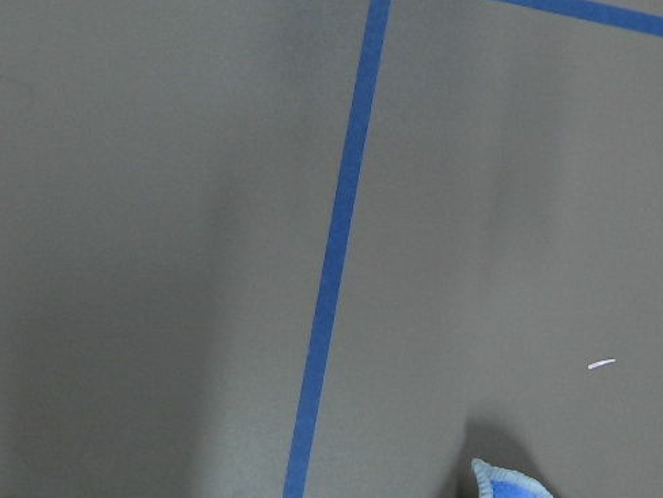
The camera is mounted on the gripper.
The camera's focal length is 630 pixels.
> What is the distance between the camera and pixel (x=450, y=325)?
The z-distance from the camera to pixel (x=450, y=325) is 0.314 m.
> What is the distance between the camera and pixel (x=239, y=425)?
The z-distance from the camera to pixel (x=239, y=425) is 0.310 m.
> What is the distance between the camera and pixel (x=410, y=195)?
The z-distance from the camera to pixel (x=410, y=195) is 0.313 m.
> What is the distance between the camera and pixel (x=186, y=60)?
The z-distance from the camera to pixel (x=186, y=60) is 0.308 m.
